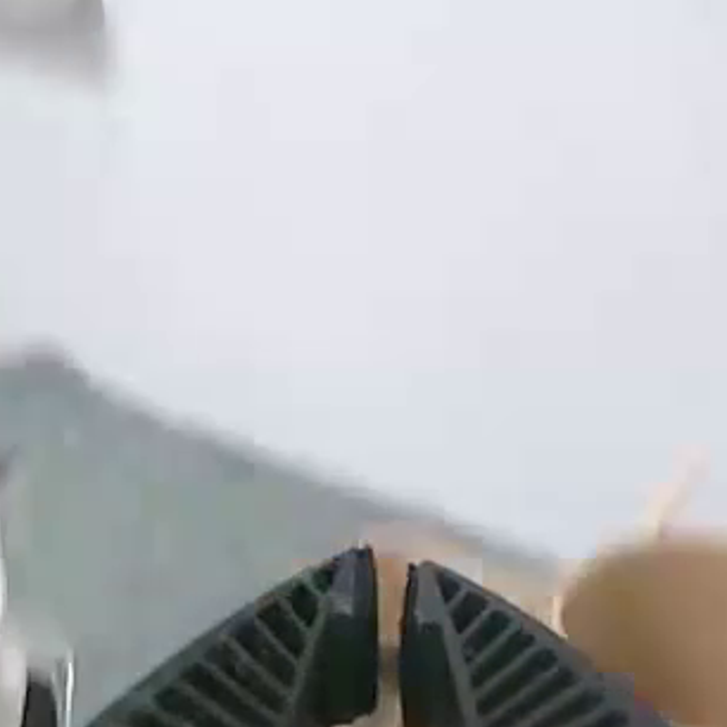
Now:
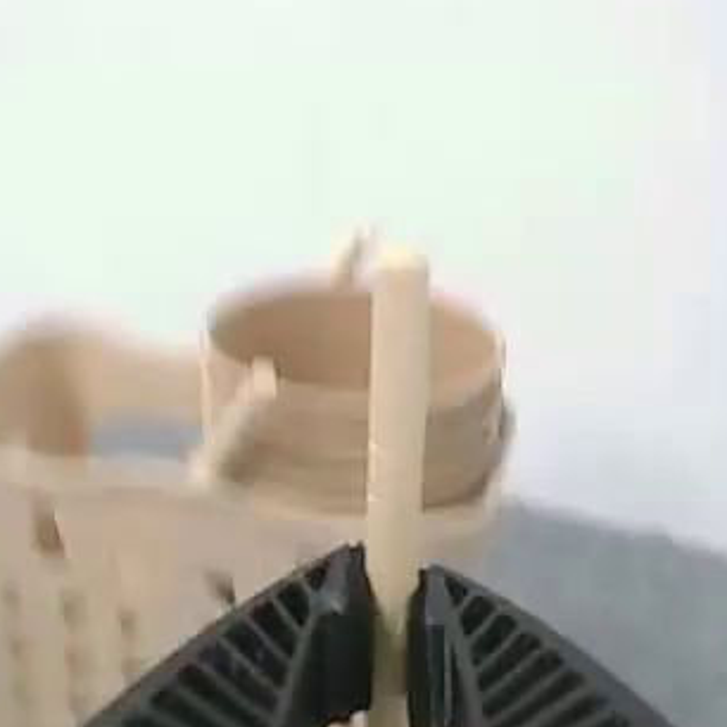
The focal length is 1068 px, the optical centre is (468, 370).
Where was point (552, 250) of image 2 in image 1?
out of view
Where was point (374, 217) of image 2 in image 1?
[709, 371]
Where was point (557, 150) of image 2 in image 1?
out of view
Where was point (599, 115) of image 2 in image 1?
out of view
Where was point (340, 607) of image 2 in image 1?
on the gripper
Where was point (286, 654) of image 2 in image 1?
on the gripper
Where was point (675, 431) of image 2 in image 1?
out of view
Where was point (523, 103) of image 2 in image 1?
out of view
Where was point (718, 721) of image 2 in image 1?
out of view
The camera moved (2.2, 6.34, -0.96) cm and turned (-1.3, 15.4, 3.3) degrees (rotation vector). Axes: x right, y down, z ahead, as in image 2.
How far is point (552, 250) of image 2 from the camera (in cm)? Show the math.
Match in image 1: out of view, so can't triangulate
Estimated depth ≈ 51.8 cm
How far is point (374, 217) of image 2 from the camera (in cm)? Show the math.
Match in image 1: (709, 371)
Lens distortion: small
With the camera's turn undone = (709, 371) rotated by (1.3, -15.4, -3.3) degrees = (417, 342)
Parallax in y = 342 - 217 = 125 px
Pixels from centre = 342 - 370 = -28 px
Depth = (focal length × move down - pixels from centre × move ahead) / parallax = (1068 × 6.34 - (-28) × (-0.96)) / 125 = (6771.12 - 26.88) / 125 = 6744.24 / 125 = 54.0 cm
